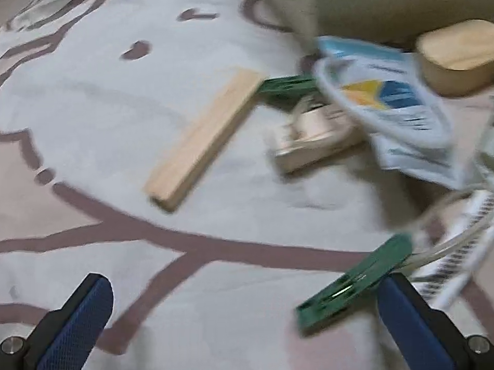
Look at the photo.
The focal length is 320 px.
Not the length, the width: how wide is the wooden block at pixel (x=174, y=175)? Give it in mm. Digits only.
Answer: 21
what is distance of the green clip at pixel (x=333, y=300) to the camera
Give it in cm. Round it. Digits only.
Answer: 12
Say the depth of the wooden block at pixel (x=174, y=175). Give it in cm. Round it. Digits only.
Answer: 16
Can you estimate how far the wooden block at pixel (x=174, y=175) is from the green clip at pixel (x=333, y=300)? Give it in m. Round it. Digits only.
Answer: 0.10
